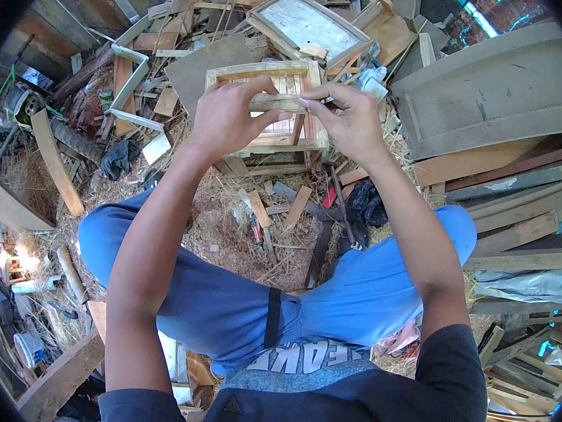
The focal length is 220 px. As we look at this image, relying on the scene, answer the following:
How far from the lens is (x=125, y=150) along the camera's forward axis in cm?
69.5

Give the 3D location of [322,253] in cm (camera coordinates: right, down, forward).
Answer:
(14.1, 14.4, 72.5)

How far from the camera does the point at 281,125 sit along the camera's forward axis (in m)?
0.497

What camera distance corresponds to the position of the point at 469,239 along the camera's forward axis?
0.908 ft

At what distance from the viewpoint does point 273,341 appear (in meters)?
0.353

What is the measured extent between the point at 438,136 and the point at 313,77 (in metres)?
0.504

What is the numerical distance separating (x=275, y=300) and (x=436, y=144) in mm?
739

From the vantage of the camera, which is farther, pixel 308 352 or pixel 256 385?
pixel 308 352

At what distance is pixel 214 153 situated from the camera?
9.69 inches

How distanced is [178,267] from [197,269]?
0.118 feet

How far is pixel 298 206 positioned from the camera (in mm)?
703

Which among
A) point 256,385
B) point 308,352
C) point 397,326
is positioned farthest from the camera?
point 397,326

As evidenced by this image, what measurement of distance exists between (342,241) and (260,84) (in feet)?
1.925

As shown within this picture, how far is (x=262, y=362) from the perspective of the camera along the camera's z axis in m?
0.241

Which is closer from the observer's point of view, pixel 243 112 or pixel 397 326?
pixel 243 112

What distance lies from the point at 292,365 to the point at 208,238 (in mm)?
586

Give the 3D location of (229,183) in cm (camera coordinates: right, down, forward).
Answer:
(-17.7, -9.6, 72.8)

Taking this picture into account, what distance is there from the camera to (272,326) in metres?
0.377

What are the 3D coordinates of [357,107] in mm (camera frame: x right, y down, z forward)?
(87, -120, 219)

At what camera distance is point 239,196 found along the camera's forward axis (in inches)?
28.20

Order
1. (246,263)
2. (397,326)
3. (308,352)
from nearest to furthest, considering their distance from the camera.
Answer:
(308,352), (397,326), (246,263)

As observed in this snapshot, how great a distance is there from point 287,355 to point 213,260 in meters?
0.545

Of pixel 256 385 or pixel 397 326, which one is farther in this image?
pixel 397 326
